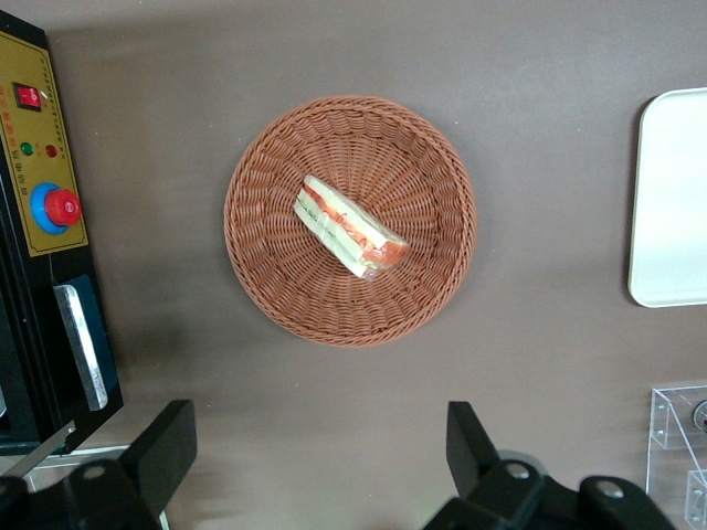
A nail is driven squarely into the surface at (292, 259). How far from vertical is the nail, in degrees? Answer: 1 deg
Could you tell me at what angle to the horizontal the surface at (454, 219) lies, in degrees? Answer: 61 deg
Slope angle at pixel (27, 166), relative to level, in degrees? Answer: 88 deg
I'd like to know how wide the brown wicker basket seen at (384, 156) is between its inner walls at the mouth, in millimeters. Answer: 274 millimeters
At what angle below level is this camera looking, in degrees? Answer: 77 deg
